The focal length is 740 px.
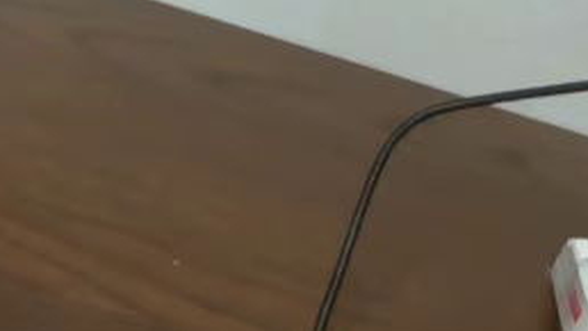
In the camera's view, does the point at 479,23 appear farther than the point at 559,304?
Yes

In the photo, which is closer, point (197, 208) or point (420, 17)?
point (197, 208)

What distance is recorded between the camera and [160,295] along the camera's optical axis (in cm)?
34.0

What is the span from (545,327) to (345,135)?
0.183 meters

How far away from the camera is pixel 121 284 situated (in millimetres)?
341

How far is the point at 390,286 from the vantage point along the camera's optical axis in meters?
0.382

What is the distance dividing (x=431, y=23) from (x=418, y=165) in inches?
6.28

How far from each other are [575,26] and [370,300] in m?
0.324

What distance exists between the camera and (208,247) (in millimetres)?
374

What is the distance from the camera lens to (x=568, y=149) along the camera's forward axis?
554 millimetres

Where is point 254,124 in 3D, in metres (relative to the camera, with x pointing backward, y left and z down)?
(-0.485, 0.026, -0.027)

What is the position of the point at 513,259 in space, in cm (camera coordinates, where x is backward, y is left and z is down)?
(-42.5, -12.4, 5.2)

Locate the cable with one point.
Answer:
[333, 291]

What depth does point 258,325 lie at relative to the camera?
0.338 metres

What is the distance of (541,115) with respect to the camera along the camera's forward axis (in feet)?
2.018

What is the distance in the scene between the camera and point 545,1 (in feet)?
1.867

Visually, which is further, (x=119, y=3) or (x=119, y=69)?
(x=119, y=3)

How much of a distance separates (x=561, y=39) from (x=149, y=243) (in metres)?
0.379
